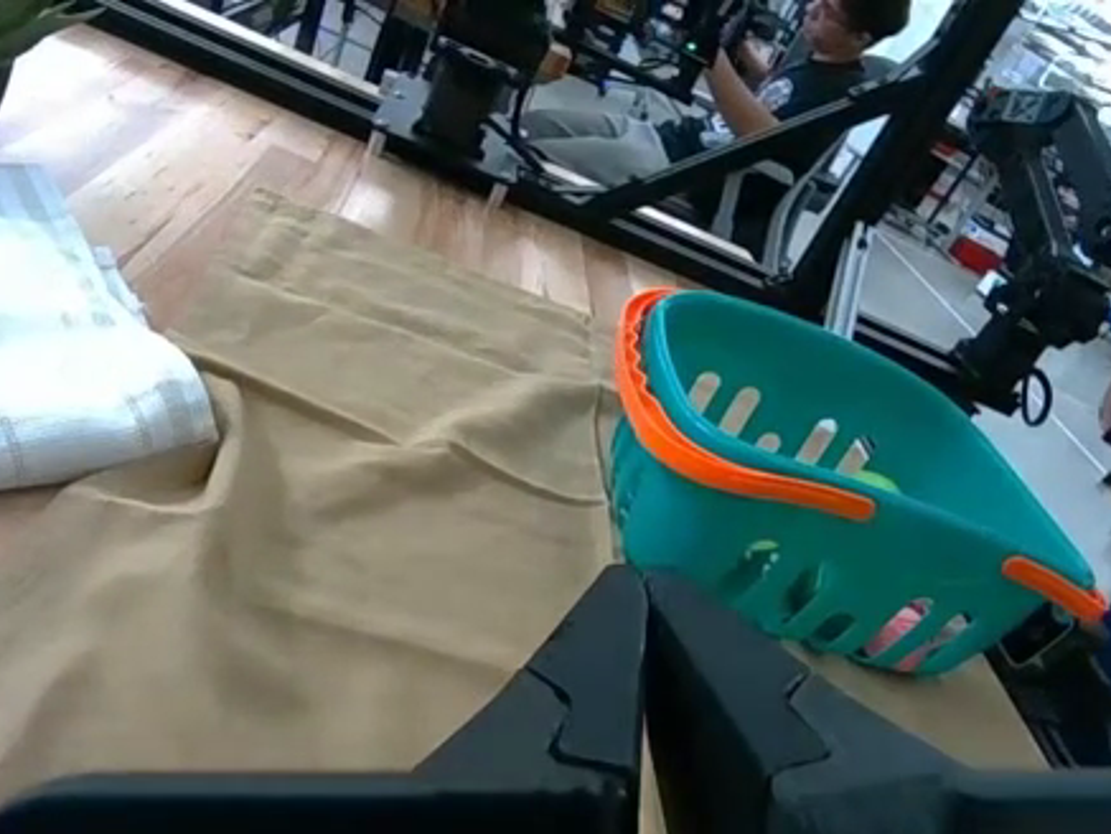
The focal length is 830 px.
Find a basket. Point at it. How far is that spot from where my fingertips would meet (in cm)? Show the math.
Where the fingertips would meet: pixel (656, 609), depth ≈ 11.0 cm
Basket: pixel (893, 575), depth ≈ 34.2 cm
Forward = object depth - fingertip depth = 34.2 - 11.0 = 23.2 cm
Right of the fingertips ≈ 12.1 cm
Down from the fingertips ≈ 2.7 cm
Straight-line distance = √(forward² + right² + down²) = √(23.2² + 12.1² + 2.7²) = 26.3 cm
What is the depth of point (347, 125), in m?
0.687
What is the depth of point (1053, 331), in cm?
83.8
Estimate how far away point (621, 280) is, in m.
0.699
